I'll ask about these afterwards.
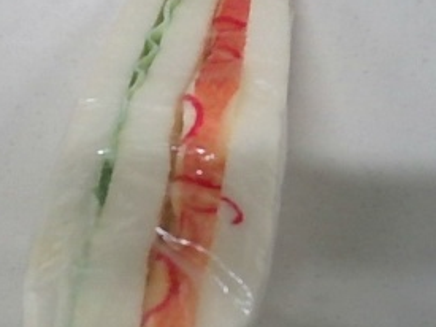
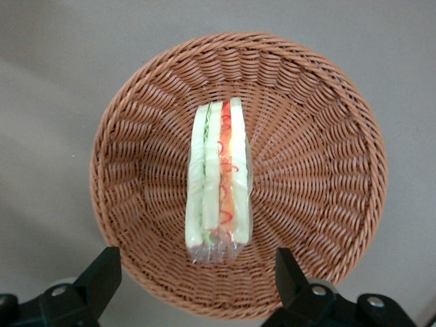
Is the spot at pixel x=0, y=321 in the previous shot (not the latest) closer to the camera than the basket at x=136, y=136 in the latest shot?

yes

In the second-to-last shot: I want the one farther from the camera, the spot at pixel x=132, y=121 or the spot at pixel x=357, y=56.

the spot at pixel x=357, y=56

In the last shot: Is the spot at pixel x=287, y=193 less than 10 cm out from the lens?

no

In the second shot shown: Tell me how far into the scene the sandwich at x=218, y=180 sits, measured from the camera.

21.2 cm

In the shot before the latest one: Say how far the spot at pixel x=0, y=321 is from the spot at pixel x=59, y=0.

11.2 cm

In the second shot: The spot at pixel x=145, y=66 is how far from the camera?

24.4 cm

